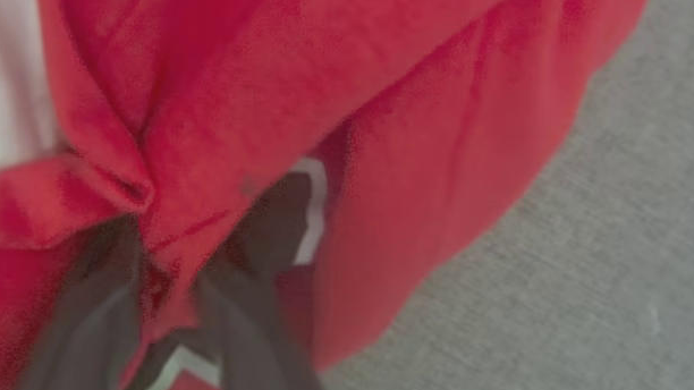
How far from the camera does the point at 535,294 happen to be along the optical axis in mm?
124

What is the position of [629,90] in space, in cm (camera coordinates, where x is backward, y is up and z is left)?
(-12.2, 2.1, -5.3)

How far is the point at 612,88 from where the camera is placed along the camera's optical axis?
12.1 centimetres

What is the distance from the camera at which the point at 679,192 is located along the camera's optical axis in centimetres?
12.9

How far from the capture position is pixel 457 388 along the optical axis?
0.124 metres

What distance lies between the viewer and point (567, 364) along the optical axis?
0.423 ft

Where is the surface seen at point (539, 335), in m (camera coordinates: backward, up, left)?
(-0.126, -0.028, -0.037)

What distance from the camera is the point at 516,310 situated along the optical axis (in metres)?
0.124

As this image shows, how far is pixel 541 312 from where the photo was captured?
0.125 metres

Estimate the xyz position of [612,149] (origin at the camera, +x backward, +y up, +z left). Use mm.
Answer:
(-123, 9, -50)

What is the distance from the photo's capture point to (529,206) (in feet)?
0.395

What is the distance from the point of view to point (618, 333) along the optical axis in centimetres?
13.1
